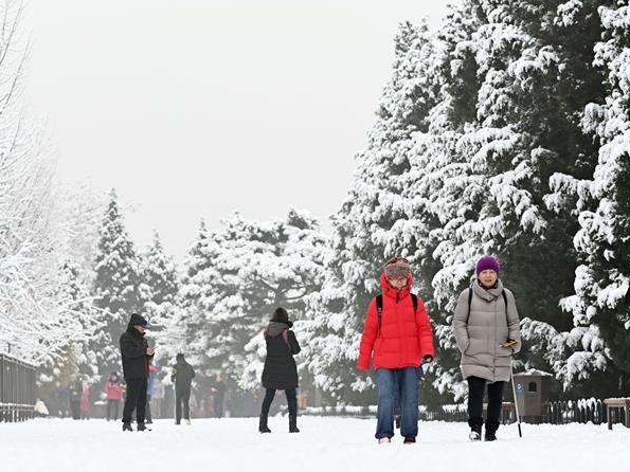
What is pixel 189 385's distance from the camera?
3606cm

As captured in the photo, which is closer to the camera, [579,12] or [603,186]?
[603,186]

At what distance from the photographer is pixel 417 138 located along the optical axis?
126 feet

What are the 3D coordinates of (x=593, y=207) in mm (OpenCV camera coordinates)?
(4850, -488, 25592)

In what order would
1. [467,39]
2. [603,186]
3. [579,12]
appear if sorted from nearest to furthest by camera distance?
[603,186]
[579,12]
[467,39]

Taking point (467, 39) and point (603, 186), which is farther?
point (467, 39)

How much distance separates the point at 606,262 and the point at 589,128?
3.28m

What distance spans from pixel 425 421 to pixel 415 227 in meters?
4.65

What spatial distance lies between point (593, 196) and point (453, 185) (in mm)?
7213

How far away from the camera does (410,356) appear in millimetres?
14983

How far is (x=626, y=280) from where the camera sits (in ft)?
71.2

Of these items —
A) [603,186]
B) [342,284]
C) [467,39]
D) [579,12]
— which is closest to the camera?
[603,186]

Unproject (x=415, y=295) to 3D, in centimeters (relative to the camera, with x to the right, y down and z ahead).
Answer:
(106, 63, 1551)

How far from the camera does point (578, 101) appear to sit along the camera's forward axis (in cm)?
2702

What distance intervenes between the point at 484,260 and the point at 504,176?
39.1 feet

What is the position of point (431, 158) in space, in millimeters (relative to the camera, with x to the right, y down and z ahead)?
(2762, -1845, 34782)

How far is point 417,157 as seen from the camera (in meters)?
37.0

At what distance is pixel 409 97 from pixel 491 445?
27.9m

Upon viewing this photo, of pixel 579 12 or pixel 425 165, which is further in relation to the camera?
pixel 425 165

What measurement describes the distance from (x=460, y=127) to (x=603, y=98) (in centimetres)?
622

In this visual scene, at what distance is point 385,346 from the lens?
1507cm

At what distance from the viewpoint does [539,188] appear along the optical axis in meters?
27.2

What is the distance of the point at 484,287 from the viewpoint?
51.2ft
